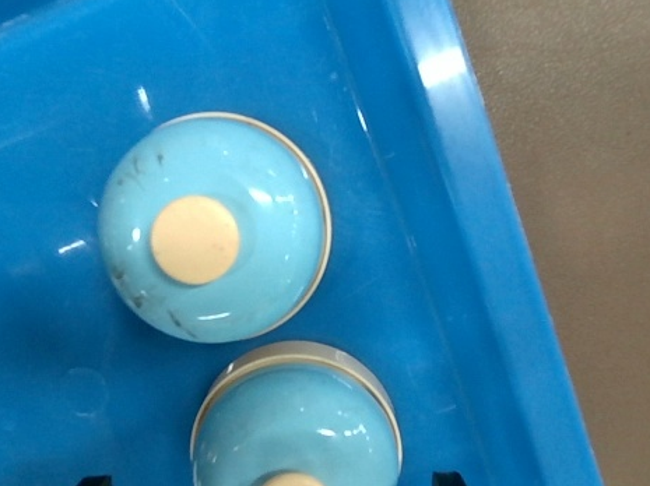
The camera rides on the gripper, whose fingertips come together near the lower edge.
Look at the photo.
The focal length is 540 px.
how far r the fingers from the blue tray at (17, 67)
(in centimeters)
From the fingertips, the distance to the blue tray at (17, 67) comes to 14 cm.
